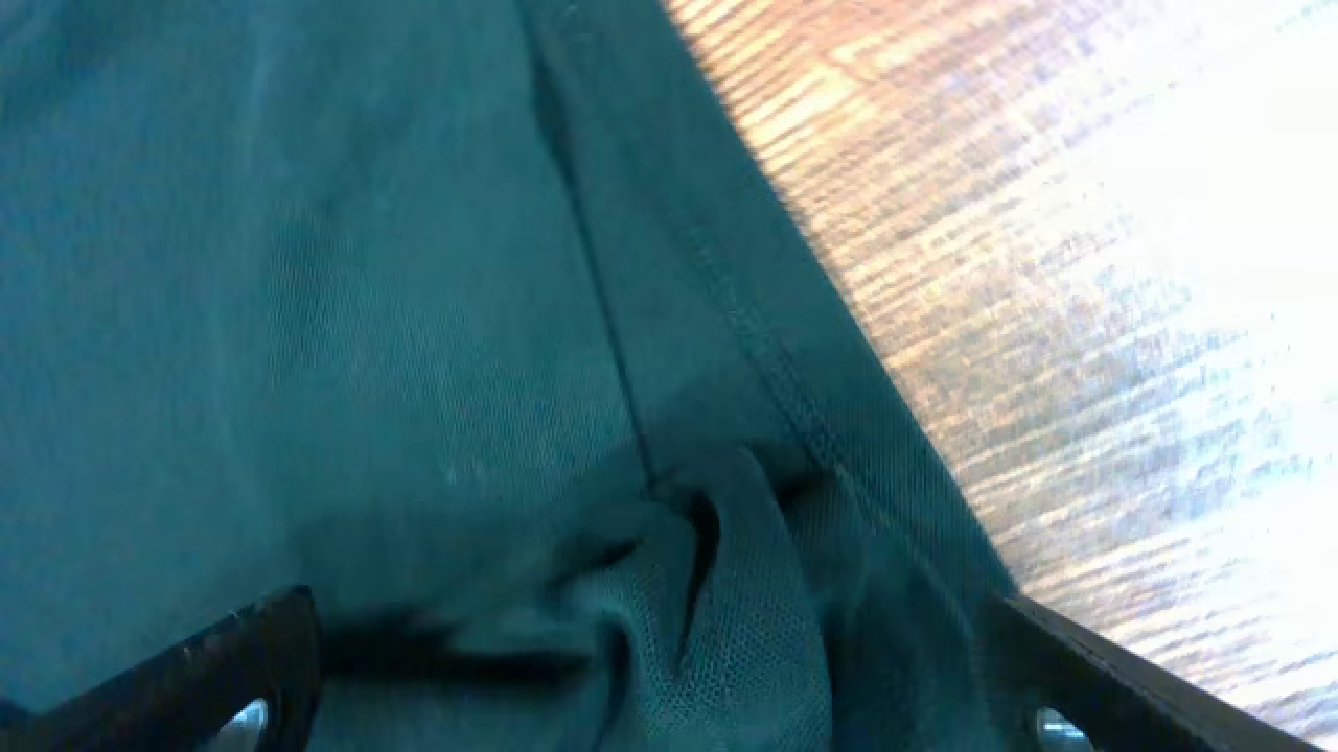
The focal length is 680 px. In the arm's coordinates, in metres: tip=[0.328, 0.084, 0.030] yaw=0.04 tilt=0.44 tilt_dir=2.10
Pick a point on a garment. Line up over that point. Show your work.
Garment: pixel (440, 364)
Spot straight below the gripper: (707, 543)
Offset right in the picture: about -0.059 m
Offset up in the picture: about 0.034 m
Picture right, in the arm's axes = (cos(yaw), sin(yaw)) = (cos(0.04), sin(0.04)) = (0.999, 0.040)
Picture up, in the arm's axes = (-sin(yaw), cos(yaw)) = (-0.040, 0.999)
Move = offset right * picture right + offset up * picture up = -0.059 * (0.999, 0.040) + 0.034 * (-0.040, 0.999) = (-0.060, 0.032) m
Target = tip + move = (0.328, 0.084) + (-0.060, 0.032) = (0.268, 0.116) m
Length of the move = sqrt((-0.060)^2 + 0.032^2) = 0.068 m
Lined up to begin with (within 0.02 m)? 0.068 >= 0.02, so no
